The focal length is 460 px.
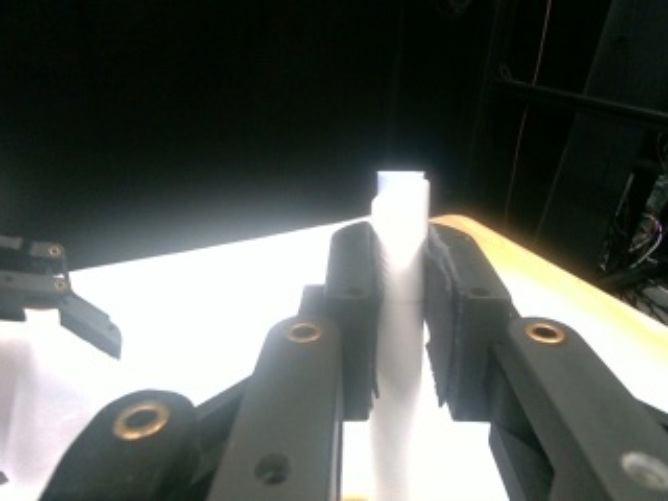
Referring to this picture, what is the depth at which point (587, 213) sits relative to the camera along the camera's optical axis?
1.39 metres

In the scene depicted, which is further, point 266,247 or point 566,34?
point 566,34

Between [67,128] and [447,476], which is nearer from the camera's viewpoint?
[447,476]

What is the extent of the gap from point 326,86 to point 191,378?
2.642 feet

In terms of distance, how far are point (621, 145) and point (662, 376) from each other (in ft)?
3.95

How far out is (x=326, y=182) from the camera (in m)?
1.07

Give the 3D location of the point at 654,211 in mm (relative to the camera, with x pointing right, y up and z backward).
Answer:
(1189, 144, -1601)

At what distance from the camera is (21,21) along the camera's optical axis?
65.3 centimetres

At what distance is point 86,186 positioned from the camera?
78.3 cm

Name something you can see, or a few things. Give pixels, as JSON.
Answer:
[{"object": "stick", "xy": [401, 203]}]

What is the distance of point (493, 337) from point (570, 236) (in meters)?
1.56

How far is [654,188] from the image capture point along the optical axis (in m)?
1.57

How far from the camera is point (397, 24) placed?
105.0 centimetres

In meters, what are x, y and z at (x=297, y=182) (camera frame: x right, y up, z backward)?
(-0.080, 0.152, -1.023)

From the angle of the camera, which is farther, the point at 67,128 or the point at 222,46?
the point at 222,46

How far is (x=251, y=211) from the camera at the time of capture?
0.98 metres

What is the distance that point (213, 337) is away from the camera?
34.8 centimetres

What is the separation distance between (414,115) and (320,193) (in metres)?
0.33
